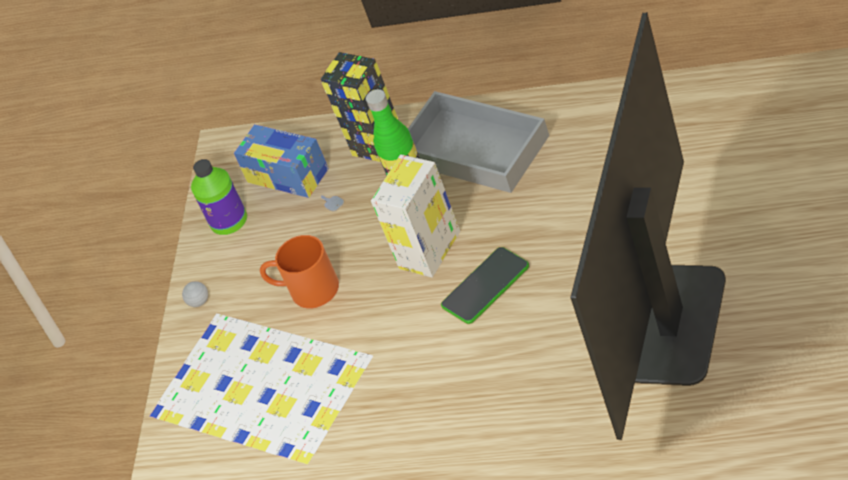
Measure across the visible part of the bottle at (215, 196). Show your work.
Real size ≈ 6.3 cm
Opposite edges: (199, 204), (234, 187)
Size in the image = sqrt((234 - 199)^2 + (204 - 187)^2) = 39 px
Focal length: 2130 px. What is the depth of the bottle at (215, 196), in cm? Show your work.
Depth = focal length * real size / size in the image = 2130 * 6.3 / 39 = 344.1 cm
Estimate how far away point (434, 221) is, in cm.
330.9
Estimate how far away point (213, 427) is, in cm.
325.9
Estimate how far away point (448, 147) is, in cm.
351.6
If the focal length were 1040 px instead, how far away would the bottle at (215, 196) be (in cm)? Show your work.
Depth = focal length * real size / size in the image = 1040 * 6.3 / 39 = 168.0 cm
